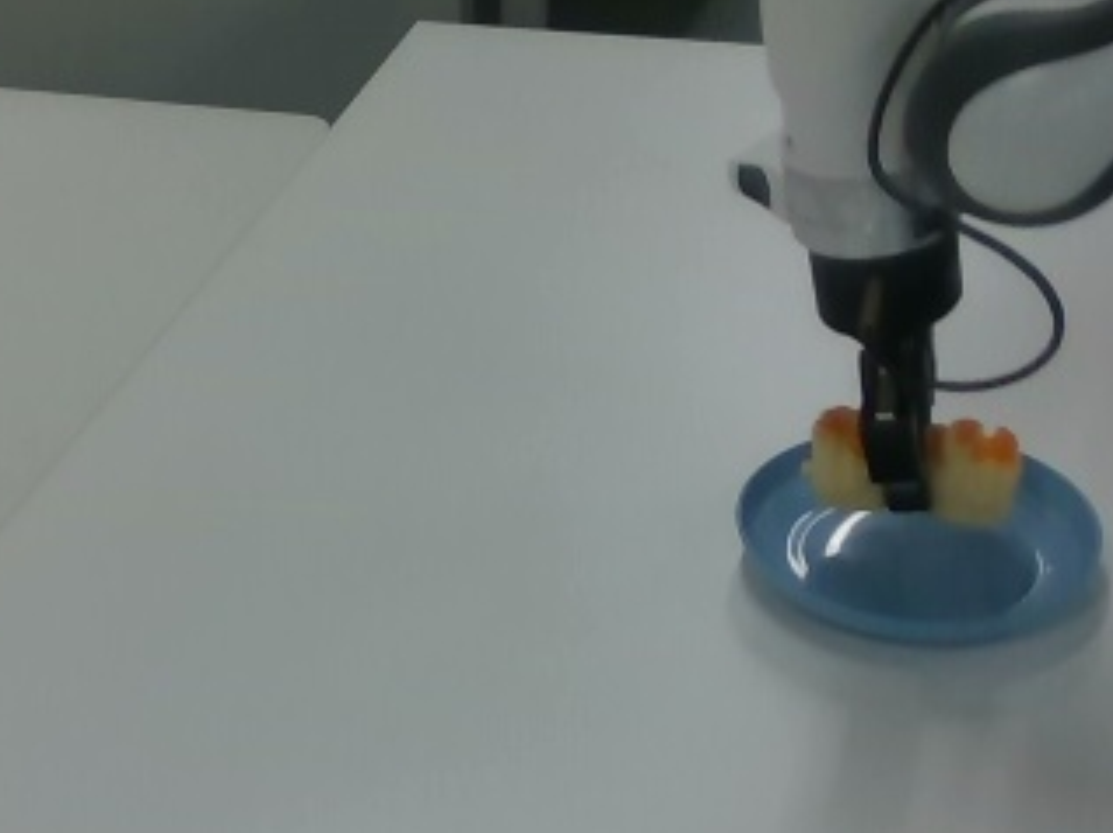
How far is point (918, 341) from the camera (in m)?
1.156
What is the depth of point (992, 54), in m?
0.906
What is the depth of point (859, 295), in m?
1.094
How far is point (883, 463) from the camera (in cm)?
114.7
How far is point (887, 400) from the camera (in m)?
1.111
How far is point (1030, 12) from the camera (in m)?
0.911
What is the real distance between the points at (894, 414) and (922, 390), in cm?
4.3
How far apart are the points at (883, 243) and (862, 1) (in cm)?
12.9
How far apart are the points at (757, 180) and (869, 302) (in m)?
0.090
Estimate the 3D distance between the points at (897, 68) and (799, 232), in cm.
11.1
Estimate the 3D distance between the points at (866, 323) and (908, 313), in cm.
2.1
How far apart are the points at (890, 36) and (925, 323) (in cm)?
16.7
